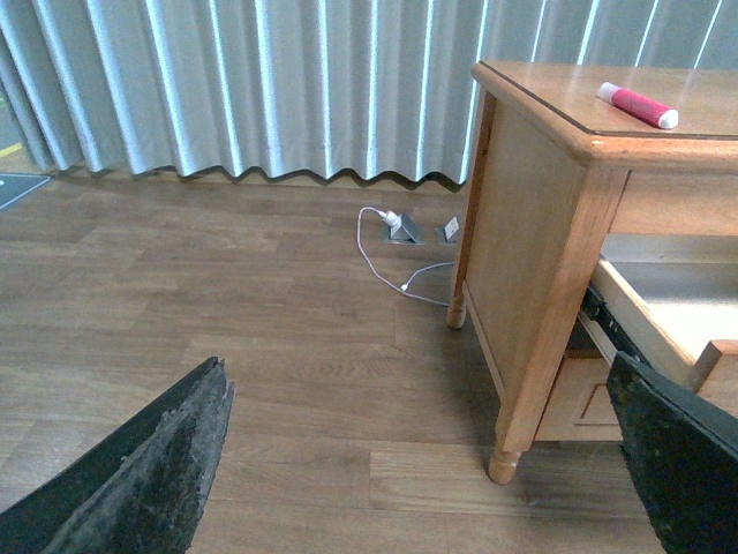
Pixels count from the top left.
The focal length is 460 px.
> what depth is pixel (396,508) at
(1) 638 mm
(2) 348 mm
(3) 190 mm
(1) 638 mm
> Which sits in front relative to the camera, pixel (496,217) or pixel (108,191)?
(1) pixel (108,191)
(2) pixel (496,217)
(2) pixel (496,217)
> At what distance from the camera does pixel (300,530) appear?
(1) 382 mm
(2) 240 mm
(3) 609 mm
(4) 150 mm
(3) 609 mm
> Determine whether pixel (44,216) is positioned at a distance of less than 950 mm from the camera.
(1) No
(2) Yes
(1) No
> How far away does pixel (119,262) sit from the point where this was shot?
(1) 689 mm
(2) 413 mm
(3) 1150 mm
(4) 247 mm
(3) 1150 mm
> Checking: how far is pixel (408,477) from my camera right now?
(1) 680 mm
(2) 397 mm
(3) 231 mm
(1) 680 mm
